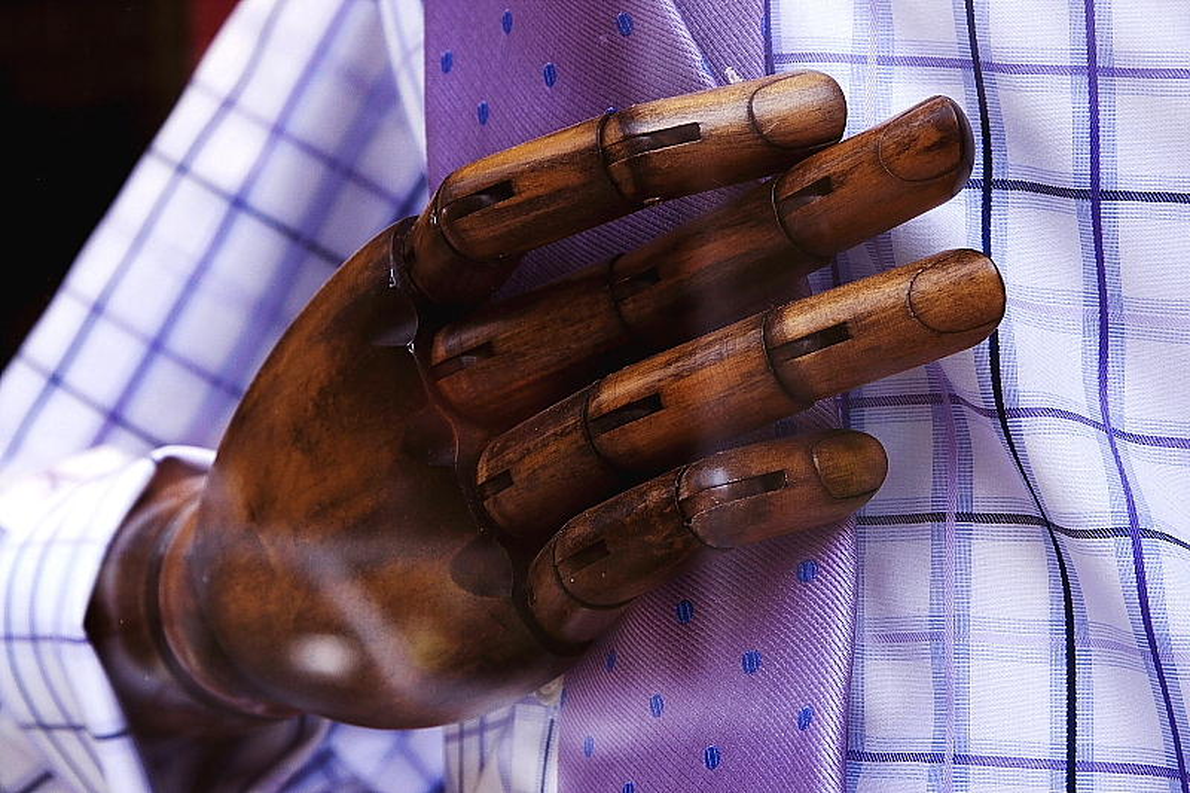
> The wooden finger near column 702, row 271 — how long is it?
11.0 centimetres
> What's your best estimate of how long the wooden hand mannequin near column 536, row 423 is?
20.0 centimetres
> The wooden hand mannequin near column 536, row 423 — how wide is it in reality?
8.7 centimetres
